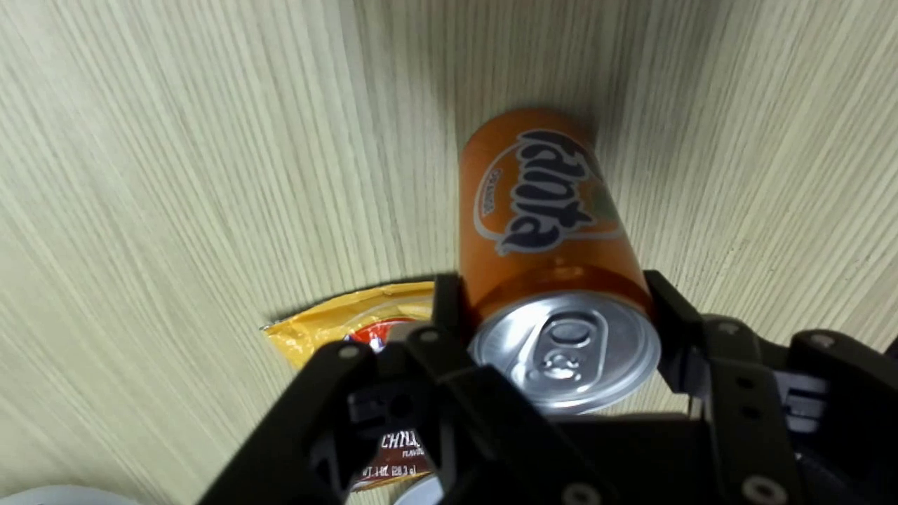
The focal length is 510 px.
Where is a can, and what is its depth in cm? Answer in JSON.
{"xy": [553, 281], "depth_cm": 13.2}
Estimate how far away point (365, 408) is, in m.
0.114
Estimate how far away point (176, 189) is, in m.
0.231
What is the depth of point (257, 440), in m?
0.091
